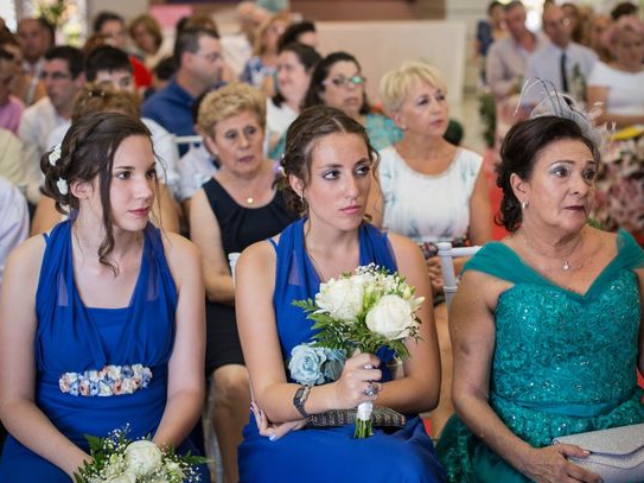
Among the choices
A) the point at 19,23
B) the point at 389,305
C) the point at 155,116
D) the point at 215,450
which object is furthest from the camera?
the point at 19,23

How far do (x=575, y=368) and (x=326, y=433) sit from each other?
2.32 feet

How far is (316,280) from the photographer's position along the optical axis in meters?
3.14

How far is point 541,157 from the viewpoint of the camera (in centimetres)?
311

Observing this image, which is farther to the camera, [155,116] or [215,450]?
[155,116]

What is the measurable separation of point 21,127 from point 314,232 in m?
3.94

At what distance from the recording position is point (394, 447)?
2778mm

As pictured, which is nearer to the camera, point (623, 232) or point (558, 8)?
point (623, 232)

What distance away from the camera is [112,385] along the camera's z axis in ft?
10.1

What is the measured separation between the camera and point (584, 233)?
3.24 meters

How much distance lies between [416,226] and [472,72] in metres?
14.6

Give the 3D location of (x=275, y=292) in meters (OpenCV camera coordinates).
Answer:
(-0.13, 0.14, 3.10)

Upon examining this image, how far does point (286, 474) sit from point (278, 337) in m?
0.38

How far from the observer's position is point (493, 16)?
1540 centimetres

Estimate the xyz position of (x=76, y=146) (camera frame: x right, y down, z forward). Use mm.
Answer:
(-679, -263, 3050)

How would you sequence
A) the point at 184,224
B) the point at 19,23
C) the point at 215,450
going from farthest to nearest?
1. the point at 19,23
2. the point at 184,224
3. the point at 215,450

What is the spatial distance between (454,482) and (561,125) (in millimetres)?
1062

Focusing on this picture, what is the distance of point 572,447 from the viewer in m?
2.83

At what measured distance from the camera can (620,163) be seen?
7541 mm

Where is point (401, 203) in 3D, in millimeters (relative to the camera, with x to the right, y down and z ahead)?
(341, -163, 4717)

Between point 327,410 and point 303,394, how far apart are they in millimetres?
79

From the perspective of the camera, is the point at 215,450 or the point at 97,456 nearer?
the point at 97,456

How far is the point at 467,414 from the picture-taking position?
3.03m
